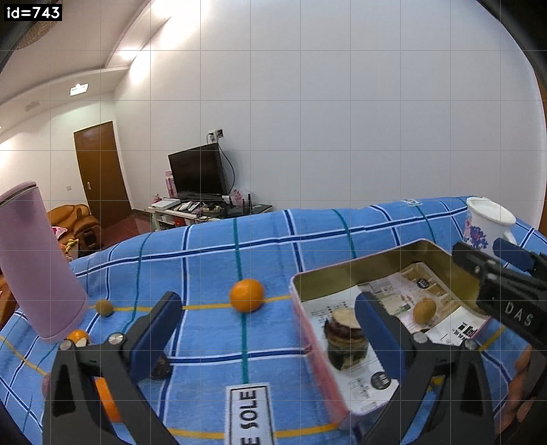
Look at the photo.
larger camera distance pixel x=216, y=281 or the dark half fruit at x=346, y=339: pixel x=216, y=281
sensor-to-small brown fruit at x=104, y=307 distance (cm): 22.1
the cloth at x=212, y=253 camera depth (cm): 28.0
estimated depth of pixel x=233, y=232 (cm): 29.6
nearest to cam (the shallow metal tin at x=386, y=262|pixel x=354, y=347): pixel x=354, y=347
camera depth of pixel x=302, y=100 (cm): 111.3
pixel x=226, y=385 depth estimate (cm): 14.3
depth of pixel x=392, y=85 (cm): 76.2
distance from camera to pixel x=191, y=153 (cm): 170.4
